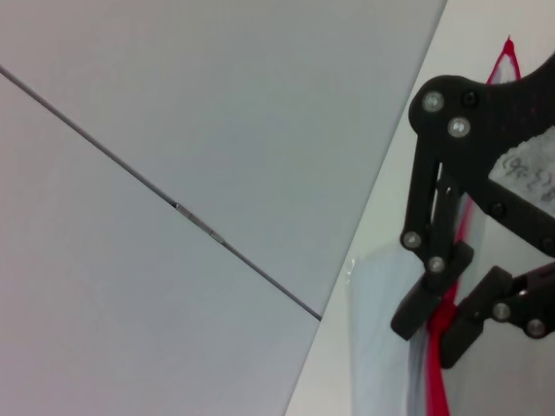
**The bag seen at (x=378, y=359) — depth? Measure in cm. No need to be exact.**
40 centimeters.

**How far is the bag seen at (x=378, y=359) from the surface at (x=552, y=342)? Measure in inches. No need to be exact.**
4 inches.

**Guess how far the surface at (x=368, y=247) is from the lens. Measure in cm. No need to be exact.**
47 centimeters.

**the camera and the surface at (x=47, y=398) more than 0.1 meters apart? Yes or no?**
Yes.

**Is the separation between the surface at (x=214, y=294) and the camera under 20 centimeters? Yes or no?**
No.

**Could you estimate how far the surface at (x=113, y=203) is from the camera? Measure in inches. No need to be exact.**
14 inches.

